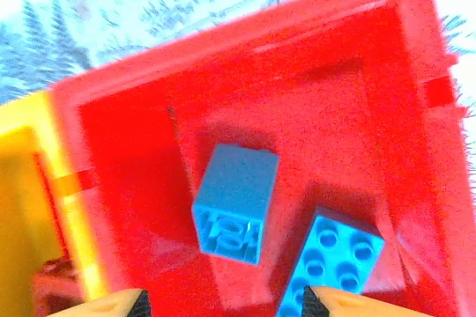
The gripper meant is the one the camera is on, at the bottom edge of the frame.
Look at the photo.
- gripper lateral delta to the tilted brick located at (x=238, y=203): 0.6 centimetres to the right
- left or right from the fingertips to the flat brick located at (x=330, y=265): Right
